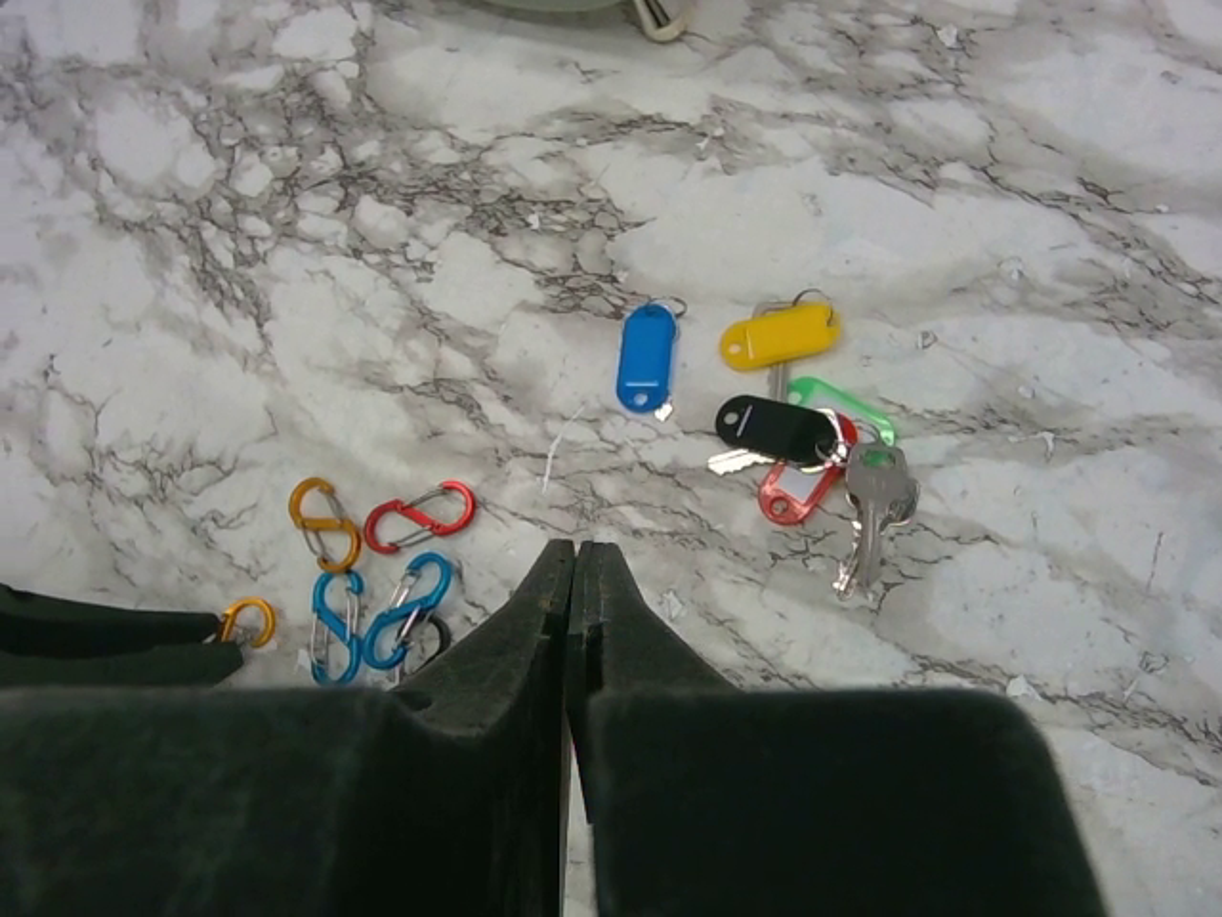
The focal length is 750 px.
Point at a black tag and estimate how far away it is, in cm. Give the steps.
Pixel: (795, 434)
Edges: (718, 413), (835, 446)
Size in the image = sqrt((835 - 718)**2 + (446 - 413)**2) = 122 px
Real size ~ 4.9 cm
Depth = focal length * real size / size in the image = 750 * 4.9 / 122 = 30.1 cm
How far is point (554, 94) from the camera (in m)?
0.377
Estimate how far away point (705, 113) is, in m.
0.352
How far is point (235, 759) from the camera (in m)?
0.032
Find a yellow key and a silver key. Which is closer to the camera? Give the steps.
Yellow key: pixel (783, 335), depth ~ 30.4 cm
Silver key: pixel (884, 495), depth ~ 27.6 cm
Depths: 27.6 < 30.4
Closer: silver key
